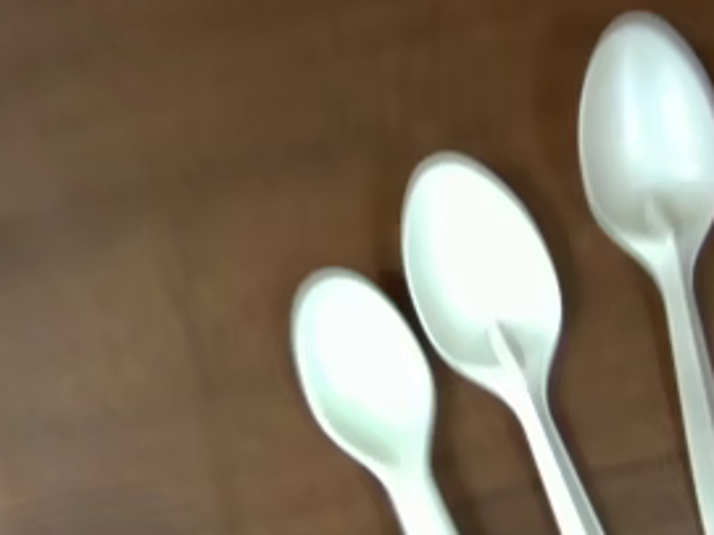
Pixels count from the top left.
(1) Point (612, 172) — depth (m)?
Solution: Close to 0.231m.
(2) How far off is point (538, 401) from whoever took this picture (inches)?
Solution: 9.1in, roughly.
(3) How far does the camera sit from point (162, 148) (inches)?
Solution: Approximately 9.6in.
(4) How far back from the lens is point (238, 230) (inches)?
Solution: That's 9.5in.
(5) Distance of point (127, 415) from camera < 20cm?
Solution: no
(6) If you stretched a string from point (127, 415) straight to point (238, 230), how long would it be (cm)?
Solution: About 6.1cm apart.
